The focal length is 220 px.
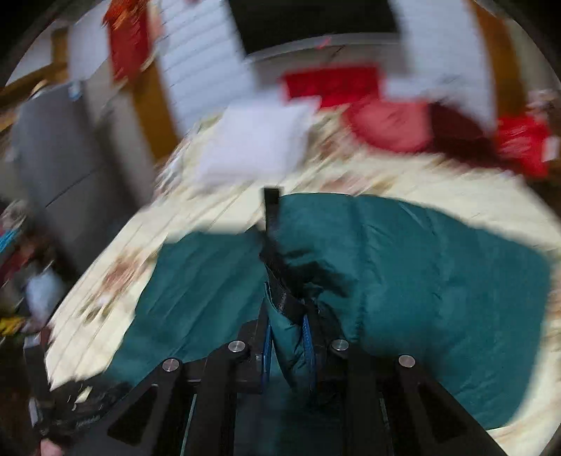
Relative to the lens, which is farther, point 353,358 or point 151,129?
point 151,129

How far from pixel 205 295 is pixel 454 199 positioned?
524mm

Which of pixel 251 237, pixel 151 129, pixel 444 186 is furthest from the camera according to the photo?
pixel 151 129

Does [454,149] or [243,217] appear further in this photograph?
[454,149]

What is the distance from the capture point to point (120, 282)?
39.9 cm

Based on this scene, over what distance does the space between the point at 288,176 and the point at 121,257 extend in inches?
22.15

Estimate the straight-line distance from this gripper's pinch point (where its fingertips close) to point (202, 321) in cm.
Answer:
15.5

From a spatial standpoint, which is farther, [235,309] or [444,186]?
[444,186]

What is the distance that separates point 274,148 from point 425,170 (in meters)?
0.494

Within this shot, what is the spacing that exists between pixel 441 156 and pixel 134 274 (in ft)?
3.569

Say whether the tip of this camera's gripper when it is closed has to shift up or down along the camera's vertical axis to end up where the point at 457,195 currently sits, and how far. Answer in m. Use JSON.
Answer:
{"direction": "up", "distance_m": 0.160}

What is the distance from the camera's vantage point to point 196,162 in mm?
840

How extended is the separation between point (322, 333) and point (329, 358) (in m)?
0.013

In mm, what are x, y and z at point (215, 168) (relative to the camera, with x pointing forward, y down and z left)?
(711, -285, 241)

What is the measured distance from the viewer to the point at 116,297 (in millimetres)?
359

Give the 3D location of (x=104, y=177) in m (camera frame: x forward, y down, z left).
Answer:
(0.979, -0.457, 1.137)

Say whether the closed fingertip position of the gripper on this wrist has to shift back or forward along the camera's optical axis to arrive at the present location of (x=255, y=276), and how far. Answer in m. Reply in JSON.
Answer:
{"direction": "forward", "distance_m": 0.154}

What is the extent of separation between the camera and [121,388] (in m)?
0.167

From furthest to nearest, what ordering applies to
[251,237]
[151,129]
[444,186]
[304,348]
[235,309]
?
[151,129], [444,186], [251,237], [235,309], [304,348]

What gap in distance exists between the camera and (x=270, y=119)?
683 millimetres

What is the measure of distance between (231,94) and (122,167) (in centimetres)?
108.8

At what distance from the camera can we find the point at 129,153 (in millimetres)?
1190

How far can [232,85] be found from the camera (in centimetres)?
84.5

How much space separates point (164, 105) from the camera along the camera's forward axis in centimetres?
92.4

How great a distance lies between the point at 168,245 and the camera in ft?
1.132

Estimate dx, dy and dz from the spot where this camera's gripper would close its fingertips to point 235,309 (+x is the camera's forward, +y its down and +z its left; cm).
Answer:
(11.6, 3.6, 5.6)

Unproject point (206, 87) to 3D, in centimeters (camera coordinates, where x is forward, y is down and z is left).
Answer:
(86.0, -85.7, 40.4)
